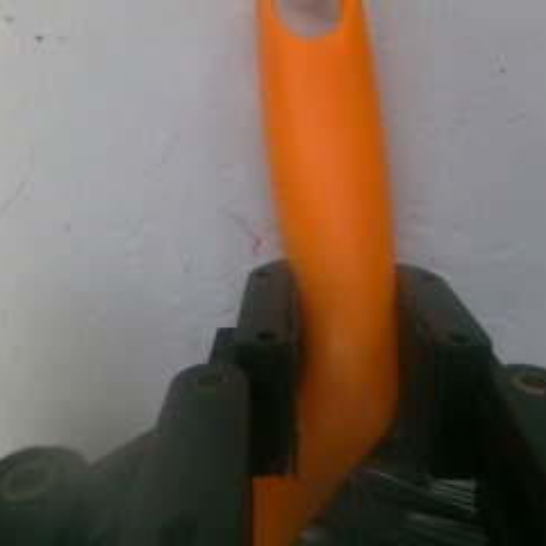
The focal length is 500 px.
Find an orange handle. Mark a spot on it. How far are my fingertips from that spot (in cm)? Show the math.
Where the fingertips would meet: pixel (336, 301), depth ≈ 11.2 cm
Orange handle: pixel (319, 96), depth ≈ 8.4 cm
Forward = object depth − fingertip depth = 8.4 − 11.2 = -2.8 cm
Right of the fingertips ≈ -0.5 cm
Down from the fingertips ≈ -3.7 cm
Distance = √(forward² + right² + down²) = √((-2.8)² + (-0.5)² + (-3.7)²) = 4.7 cm
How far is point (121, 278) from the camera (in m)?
0.116
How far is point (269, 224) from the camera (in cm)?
11.6
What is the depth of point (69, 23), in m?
0.127
